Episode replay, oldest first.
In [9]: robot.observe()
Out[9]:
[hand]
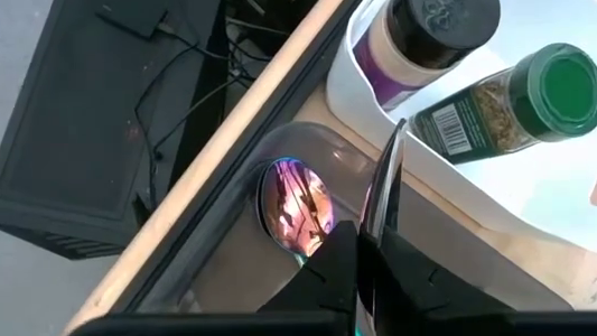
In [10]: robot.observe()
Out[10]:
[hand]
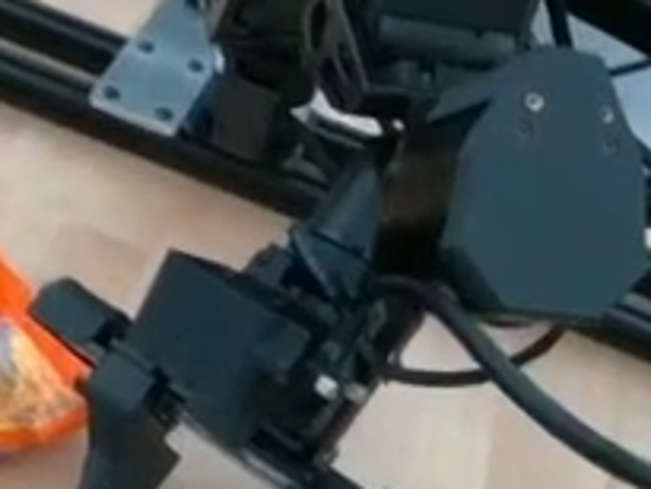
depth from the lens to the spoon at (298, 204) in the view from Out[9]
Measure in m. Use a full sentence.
The image puts the spoon at (298, 204) in the view from Out[9] at a depth of 0.216m.
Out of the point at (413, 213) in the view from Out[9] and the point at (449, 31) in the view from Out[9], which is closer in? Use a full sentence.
Checking the point at (413, 213) in the view from Out[9] against the point at (449, 31) in the view from Out[9], the one with less depth is the point at (449, 31) in the view from Out[9].
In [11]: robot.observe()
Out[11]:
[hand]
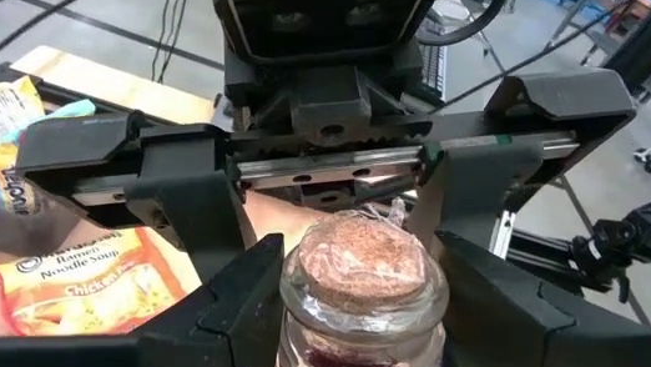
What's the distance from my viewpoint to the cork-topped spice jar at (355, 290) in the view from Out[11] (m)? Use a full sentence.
The camera is separated from the cork-topped spice jar at (355, 290) in the view from Out[11] by 0.085m.
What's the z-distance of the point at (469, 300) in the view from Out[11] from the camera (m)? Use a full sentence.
Measured from the camera, the point at (469, 300) in the view from Out[11] is 0.083m away.
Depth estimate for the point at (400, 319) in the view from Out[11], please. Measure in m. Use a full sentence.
The estimated depth of the point at (400, 319) in the view from Out[11] from the camera is 0.083m.
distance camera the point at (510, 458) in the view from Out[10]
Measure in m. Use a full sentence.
Relative to the camera, the point at (510, 458) in the view from Out[10] sits at a depth of 0.491m.
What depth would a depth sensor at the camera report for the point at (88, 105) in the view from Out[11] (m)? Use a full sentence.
The point at (88, 105) in the view from Out[11] appears at a camera distance of 0.392m.
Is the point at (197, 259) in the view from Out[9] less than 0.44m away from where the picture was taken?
Yes.
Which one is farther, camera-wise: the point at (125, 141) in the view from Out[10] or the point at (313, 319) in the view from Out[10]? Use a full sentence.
Seen from the camera, of the point at (125, 141) in the view from Out[10] and the point at (313, 319) in the view from Out[10] the further one is the point at (125, 141) in the view from Out[10].
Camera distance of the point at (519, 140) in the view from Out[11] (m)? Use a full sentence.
The depth of the point at (519, 140) in the view from Out[11] is 0.133m.
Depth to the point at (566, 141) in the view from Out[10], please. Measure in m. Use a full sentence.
The point at (566, 141) in the view from Out[10] appears at a camera distance of 0.300m.
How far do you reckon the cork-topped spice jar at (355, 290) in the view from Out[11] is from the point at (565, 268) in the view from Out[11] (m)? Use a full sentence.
As the crow flies, the cork-topped spice jar at (355, 290) in the view from Out[11] to the point at (565, 268) in the view from Out[11] is 0.718m.
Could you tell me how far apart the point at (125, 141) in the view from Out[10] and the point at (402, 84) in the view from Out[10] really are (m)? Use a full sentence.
A string stretched from the point at (125, 141) in the view from Out[10] to the point at (402, 84) in the view from Out[10] would measure 0.252m.
